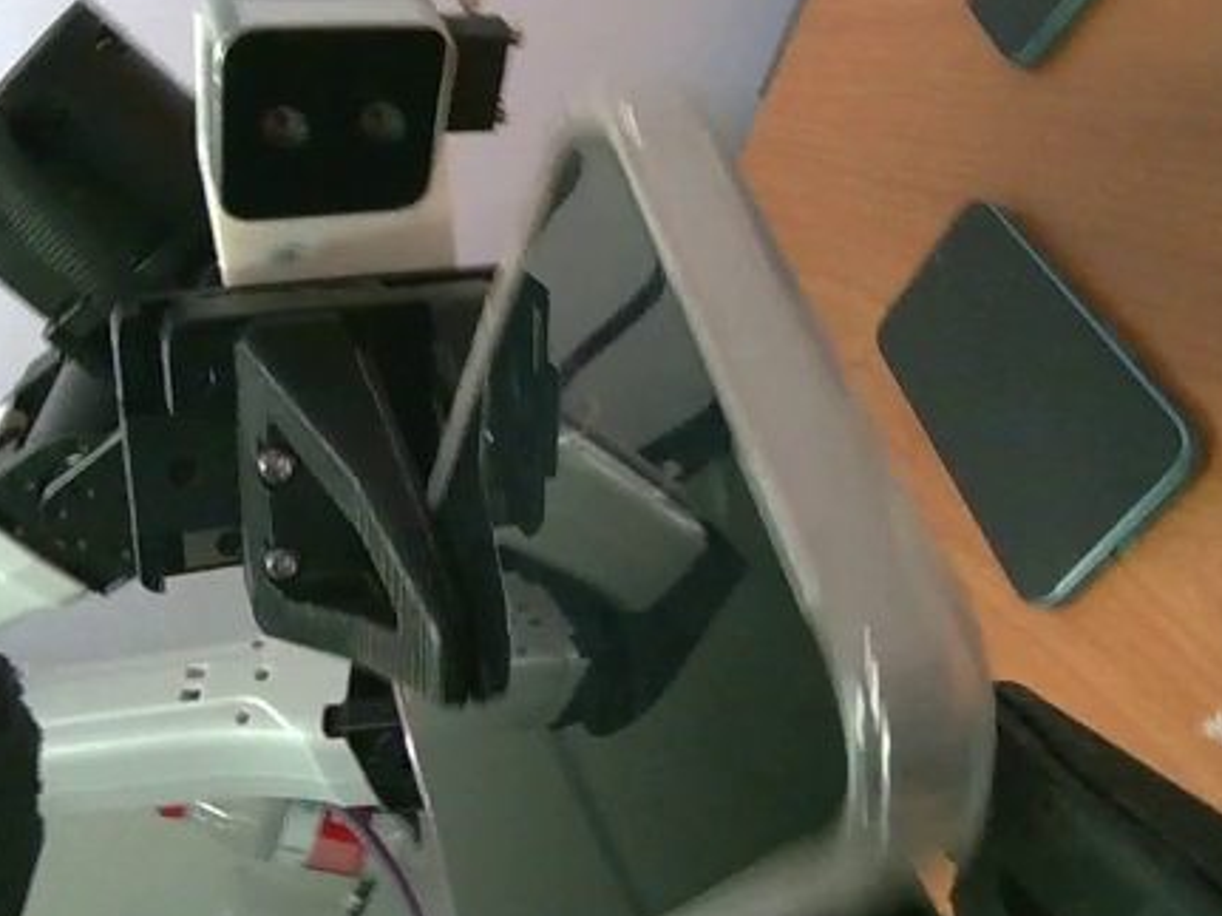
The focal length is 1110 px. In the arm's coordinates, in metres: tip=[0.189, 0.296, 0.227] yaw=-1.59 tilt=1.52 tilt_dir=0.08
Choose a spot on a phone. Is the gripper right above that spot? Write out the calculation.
Phone: pixel (1064, 446)
Spot straight below the gripper: (669, 763)
Error right in the picture ≈ -0.049 m, ignoring height (the point only appears right of the landing spot because of the viewpoint)
Error up in the picture ≈ 0.194 m
Picture right, in the arm's axes = (cos(yaw), sin(yaw)) = (cos(-1.59), sin(-1.59)) = (-0.019, -1.000)
Picture up, in the arm's axes = (-sin(yaw), cos(yaw)) = (1.000, -0.019)
Move = error right × picture right + error up × picture up = -0.049 × (-0.019, -1.000) + 0.194 × (1.000, -0.019) = (0.195, 0.045) m
Target = tip + move = (0.189, 0.296) + (0.195, 0.045) = (0.384, 0.341) m
Length of the move = √(0.195² + 0.045²) = 0.200 m
Lined up (within 0.02 m)? 0.200 ≥ 0.02, so no
